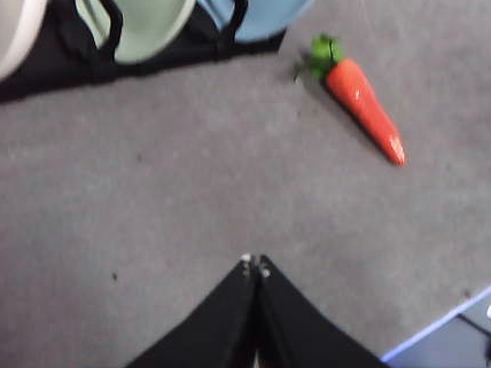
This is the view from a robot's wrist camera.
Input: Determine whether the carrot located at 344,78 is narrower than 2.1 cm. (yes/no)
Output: No
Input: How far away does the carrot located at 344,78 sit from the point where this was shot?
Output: About 590 mm from the camera.
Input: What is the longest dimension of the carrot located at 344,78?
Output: 153 mm or so.
